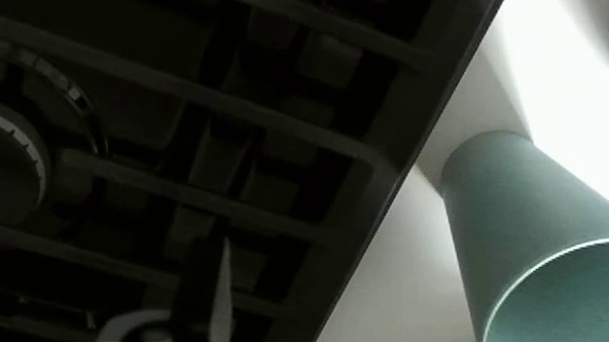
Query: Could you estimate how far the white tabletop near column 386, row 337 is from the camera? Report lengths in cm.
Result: ~45.4 cm
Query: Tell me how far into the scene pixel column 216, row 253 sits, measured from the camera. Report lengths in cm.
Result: ~14.8 cm
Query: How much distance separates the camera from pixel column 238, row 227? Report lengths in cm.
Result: ~41.1 cm
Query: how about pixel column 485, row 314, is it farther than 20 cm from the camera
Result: Yes
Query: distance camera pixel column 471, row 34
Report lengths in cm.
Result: ~33.2 cm
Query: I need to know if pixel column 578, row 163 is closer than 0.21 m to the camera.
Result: No
